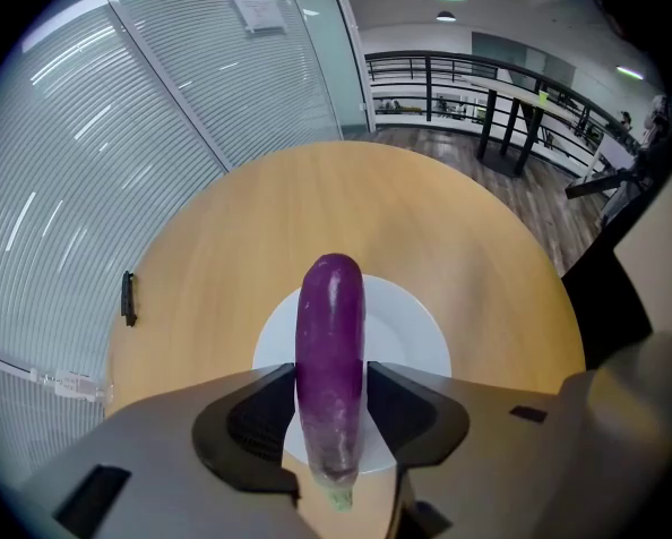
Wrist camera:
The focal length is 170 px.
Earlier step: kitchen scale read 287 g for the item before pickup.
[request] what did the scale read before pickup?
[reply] The scale read 287 g before pickup.
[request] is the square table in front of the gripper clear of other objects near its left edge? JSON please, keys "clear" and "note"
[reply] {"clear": false, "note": "the table is round, not square, and there's a small black object near its left edge"}
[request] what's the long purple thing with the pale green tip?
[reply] It's an eggplant.
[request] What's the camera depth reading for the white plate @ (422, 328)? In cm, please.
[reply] 11 cm.
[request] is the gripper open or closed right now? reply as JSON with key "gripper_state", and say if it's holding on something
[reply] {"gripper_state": "closed on an object"}
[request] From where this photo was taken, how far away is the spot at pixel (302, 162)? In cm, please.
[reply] 31 cm.
